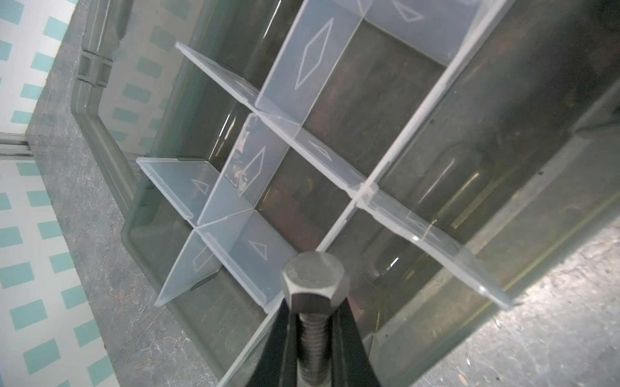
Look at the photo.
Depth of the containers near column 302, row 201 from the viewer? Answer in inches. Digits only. 6.2
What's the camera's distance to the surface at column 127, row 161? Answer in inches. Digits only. 8.6
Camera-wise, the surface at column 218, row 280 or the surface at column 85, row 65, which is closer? surface at column 218, row 280
